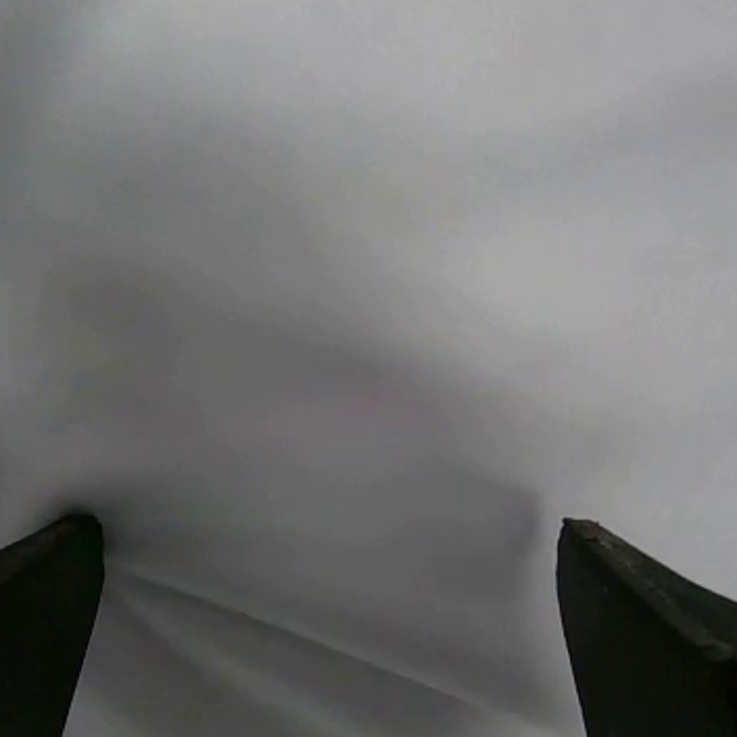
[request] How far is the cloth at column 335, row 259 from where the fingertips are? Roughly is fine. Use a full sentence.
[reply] The distance separating the cloth at column 335, row 259 from the fingertips is 5 centimeters.
